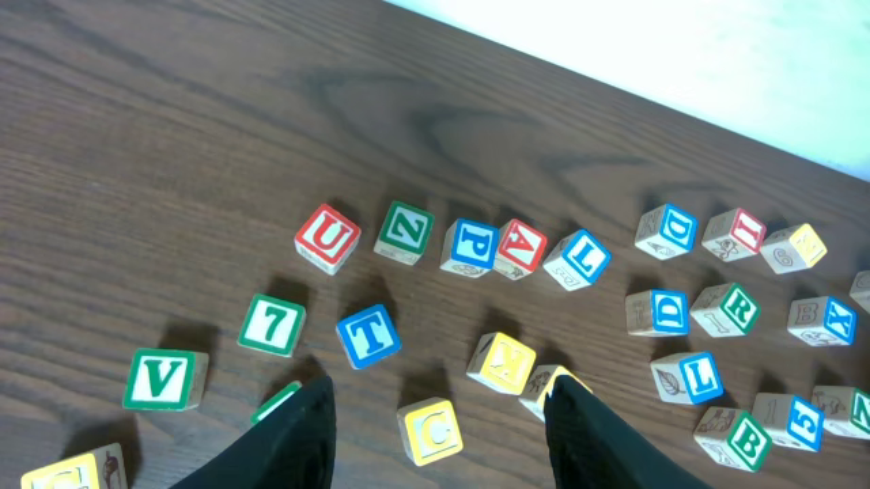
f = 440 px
1. i want the small wooden cube @ (427, 419) where the yellow-faced cube @ (503, 360) is. how far left/right, up/down and forward/back in camera terms? Use inches. Round it. Use signs: + is right and up and forward.
2, 1, 1
2. Does the yellow-faced cube @ (503, 360) measure more than 3 in in width? (yes/no)
No
3. The yellow block @ (805, 239) doesn't move. Which direction in the frame, up or down, does the yellow-faced cube @ (503, 360) have to travel to reach it?
up
4. Direction check: does moving the small wooden cube @ (427, 419) to the yellow block @ (805, 239) mean going left or right in the image?
right
5. Is the small wooden cube @ (427, 419) narrow enough to fit between gripper fingers that open to 3 in? (yes/no)
Yes
